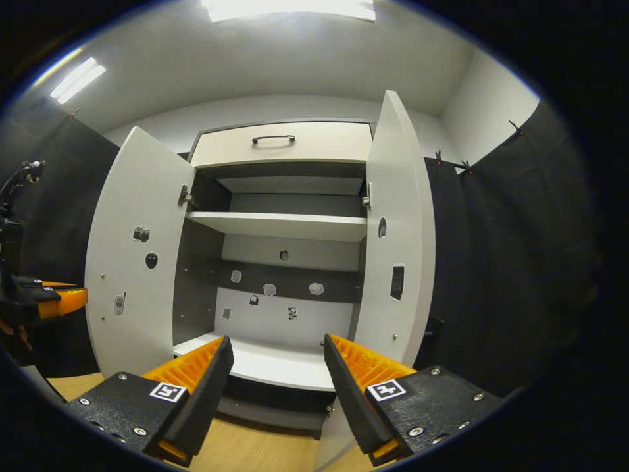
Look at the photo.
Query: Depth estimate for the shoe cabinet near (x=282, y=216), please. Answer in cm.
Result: Close to 46.9 centimeters.
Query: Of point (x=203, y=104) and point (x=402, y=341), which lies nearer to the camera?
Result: The closer one is point (x=402, y=341).
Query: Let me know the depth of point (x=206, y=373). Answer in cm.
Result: Close to 7.8 centimeters.
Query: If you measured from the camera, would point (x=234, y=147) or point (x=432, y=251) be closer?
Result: Point (x=432, y=251), it seems.
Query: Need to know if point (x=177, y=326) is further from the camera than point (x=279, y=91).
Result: no
